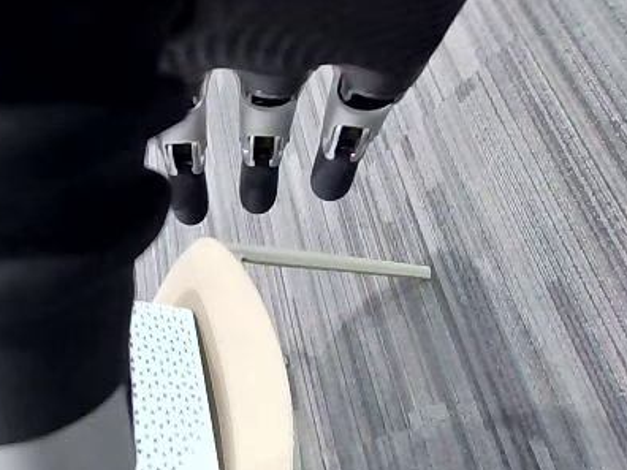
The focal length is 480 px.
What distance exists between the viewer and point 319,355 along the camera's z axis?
3.532 feet

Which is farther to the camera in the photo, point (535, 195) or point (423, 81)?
point (423, 81)

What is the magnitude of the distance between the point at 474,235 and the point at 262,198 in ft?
2.25

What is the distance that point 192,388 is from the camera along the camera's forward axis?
20.12 inches

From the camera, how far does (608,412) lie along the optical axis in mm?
632

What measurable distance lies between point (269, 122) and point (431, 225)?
762 mm

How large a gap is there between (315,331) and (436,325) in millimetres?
323

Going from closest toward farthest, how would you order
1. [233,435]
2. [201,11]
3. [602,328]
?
[201,11] < [233,435] < [602,328]

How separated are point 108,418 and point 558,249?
28.69 inches

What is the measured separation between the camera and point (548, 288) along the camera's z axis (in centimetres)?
70.6

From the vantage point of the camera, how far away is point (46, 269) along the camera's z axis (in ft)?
0.16

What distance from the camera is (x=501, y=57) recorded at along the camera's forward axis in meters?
0.80

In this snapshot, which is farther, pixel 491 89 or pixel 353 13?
pixel 491 89

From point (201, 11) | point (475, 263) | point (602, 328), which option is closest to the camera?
point (201, 11)

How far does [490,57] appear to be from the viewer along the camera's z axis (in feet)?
2.68

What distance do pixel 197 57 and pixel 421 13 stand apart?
3.3cm

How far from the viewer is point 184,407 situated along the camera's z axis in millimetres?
494

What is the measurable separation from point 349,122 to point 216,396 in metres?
0.45

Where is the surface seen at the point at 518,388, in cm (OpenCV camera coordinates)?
(28.2, 21.6, 72.0)

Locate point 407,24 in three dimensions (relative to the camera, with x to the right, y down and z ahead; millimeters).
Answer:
(13, -31, 75)

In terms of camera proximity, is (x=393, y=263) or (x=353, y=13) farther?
(x=393, y=263)

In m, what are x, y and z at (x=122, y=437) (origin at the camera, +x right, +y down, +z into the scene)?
(-0.029, 0.030, 0.068)

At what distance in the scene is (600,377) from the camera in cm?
64.4
